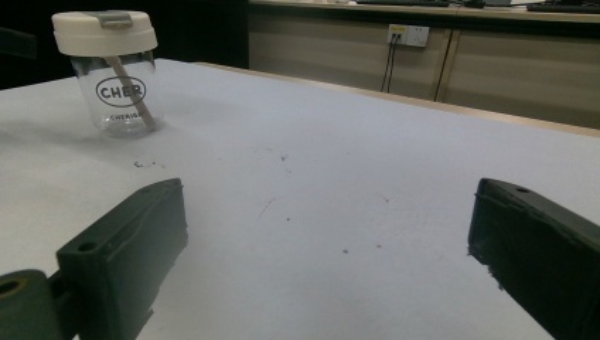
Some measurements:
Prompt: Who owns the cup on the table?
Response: I can't tell from the photo who the cup belongs to.

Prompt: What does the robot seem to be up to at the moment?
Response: Its open, empty gripper is over the table, perhaps about to pick something up, but no task is clearly under way.

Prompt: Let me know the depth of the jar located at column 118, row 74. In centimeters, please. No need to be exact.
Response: 28

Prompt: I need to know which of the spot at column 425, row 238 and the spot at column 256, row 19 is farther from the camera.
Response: spot at column 256, row 19

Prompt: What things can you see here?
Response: A lidded clear cup, a white tabletop, dark gripper jaws, a wall outlet with cords

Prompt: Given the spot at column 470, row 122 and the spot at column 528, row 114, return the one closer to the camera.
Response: spot at column 470, row 122

